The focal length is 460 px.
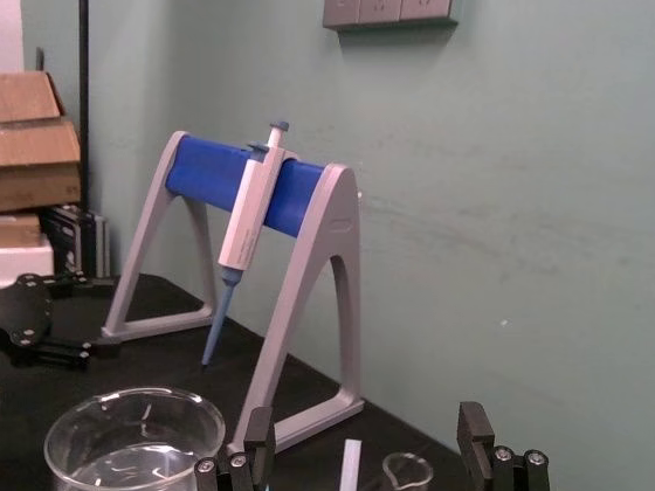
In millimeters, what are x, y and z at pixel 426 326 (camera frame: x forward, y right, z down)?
(788, 171, 141)

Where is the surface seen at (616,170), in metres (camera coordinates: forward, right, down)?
(0.572, 0.367, -0.096)

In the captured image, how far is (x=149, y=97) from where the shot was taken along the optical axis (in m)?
1.393

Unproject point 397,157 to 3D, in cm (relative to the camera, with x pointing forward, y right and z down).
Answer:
(80.0, 12.1, -15.2)

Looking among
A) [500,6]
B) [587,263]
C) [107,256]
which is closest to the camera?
[587,263]

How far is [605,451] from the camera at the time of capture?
604 millimetres

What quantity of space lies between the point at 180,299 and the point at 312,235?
1.452ft

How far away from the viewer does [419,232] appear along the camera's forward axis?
0.781m

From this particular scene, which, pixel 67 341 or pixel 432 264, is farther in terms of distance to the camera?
pixel 432 264

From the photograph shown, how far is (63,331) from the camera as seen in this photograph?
0.611m

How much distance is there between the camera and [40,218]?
5.708 ft

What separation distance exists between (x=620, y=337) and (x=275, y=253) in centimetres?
68.6

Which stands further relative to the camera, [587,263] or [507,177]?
[507,177]

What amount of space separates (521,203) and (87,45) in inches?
37.04

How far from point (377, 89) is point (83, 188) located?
2.566 feet

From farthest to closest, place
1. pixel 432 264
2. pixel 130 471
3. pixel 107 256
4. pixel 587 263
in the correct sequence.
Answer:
pixel 107 256 > pixel 432 264 > pixel 587 263 > pixel 130 471

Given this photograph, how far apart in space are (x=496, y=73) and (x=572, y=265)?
11.70 inches

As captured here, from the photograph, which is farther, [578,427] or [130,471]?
[578,427]

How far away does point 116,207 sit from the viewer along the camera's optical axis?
163.6 cm

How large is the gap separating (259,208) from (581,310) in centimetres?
46.4

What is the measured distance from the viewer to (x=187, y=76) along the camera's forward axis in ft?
4.049

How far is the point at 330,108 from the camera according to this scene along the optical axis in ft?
2.940

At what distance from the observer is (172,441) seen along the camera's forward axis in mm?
303
